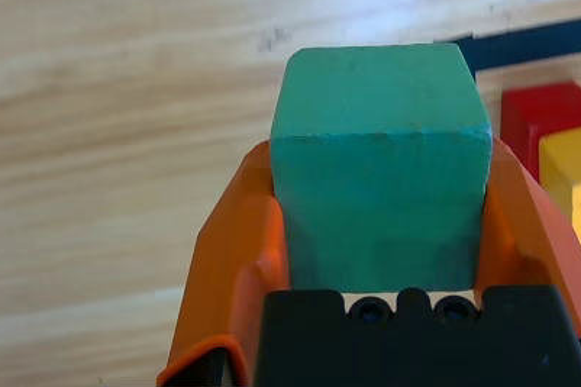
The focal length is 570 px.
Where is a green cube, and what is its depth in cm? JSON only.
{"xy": [380, 136], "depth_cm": 10.2}
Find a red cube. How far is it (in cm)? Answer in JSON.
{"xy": [535, 113], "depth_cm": 27.6}
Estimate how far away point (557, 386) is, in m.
0.065
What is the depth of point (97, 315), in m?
0.352
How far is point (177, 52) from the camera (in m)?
0.274
